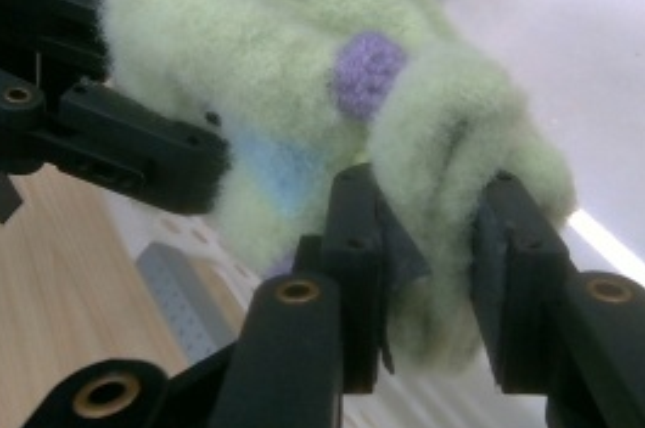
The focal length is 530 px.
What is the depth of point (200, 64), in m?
0.11
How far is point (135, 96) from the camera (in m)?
0.12
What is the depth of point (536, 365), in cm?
7.4
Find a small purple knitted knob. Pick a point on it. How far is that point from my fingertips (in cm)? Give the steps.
Where the fingertips would meet: pixel (413, 200), depth: about 11.2 cm
Small purple knitted knob: pixel (371, 57), depth: about 8.8 cm
Forward = object depth - fingertip depth = 8.8 - 11.2 = -2.4 cm
Right of the fingertips: about -0.9 cm
Down from the fingertips: about -2.5 cm
Distance = sqrt(forward^2 + right^2 + down^2) = sqrt((-2.4)^2 + (-0.9)^2 + (-2.5)^2) = 3.6 cm
